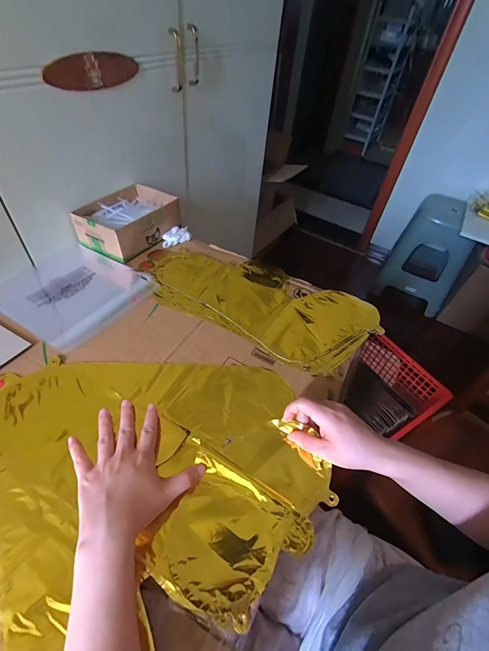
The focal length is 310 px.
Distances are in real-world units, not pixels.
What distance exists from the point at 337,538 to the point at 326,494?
0.615ft

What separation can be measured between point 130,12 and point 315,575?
3.421 ft

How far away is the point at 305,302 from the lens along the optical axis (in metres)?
0.577

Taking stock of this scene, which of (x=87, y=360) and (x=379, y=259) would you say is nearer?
(x=87, y=360)

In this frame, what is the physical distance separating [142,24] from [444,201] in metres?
1.946

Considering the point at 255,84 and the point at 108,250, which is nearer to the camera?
the point at 108,250

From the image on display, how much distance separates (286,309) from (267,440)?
0.800ft

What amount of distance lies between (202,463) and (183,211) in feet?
2.594

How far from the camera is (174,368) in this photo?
0.455m

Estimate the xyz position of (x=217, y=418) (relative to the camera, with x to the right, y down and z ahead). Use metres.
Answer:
(-0.036, 0.123, 0.412)

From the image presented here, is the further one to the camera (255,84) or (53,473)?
(255,84)

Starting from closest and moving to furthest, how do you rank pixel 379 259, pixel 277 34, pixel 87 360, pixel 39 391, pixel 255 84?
pixel 39 391, pixel 87 360, pixel 277 34, pixel 255 84, pixel 379 259

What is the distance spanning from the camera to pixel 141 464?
33.9 centimetres

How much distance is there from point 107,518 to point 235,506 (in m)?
0.132

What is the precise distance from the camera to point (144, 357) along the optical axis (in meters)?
0.469

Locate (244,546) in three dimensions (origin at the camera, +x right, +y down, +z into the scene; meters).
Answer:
(0.000, 0.230, 0.323)

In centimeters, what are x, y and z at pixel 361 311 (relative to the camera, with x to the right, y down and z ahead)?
(21.6, -2.6, 57.6)

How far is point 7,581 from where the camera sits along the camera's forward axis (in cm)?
28.7

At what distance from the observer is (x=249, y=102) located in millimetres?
1211

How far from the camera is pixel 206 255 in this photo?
66.5 centimetres

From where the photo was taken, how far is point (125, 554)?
0.270 metres

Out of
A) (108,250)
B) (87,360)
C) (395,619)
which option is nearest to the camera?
(395,619)

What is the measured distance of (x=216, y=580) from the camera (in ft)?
0.997
